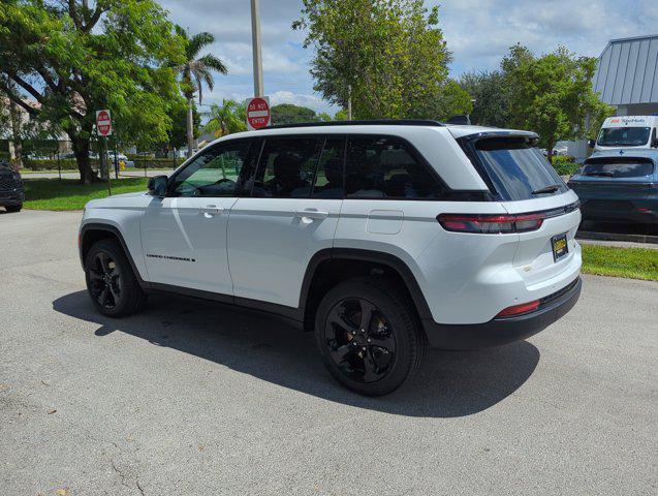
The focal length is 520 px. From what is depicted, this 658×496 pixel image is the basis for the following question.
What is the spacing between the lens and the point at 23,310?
5859 mm

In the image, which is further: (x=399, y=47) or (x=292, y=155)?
(x=399, y=47)

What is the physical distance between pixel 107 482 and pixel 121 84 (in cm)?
1897

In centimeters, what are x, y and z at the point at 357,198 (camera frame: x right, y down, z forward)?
(20, -34, 363)

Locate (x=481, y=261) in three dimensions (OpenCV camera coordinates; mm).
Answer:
(909, 83, 3119)

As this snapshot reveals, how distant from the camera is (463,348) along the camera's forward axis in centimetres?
331

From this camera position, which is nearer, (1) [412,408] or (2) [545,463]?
(2) [545,463]

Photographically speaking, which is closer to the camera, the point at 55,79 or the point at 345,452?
the point at 345,452

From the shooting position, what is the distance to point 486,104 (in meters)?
46.2

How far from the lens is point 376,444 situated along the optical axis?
3.12m

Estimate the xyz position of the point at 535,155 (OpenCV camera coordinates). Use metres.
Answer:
(1.53, -0.68, 3.88)

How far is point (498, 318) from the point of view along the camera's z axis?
10.5 feet

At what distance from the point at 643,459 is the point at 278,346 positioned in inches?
113

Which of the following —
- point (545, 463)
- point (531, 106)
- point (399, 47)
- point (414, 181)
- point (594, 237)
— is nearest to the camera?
point (545, 463)

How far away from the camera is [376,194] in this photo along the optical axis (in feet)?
11.7

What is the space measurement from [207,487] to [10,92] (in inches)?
915

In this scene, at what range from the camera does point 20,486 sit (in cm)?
278

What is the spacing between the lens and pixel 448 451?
3.05 m

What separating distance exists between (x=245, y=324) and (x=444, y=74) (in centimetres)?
1894

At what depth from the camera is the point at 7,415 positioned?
11.5 feet

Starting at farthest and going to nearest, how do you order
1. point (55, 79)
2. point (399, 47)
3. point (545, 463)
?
point (55, 79) → point (399, 47) → point (545, 463)

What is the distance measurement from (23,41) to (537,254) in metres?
20.6

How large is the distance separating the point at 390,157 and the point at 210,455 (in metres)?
2.19
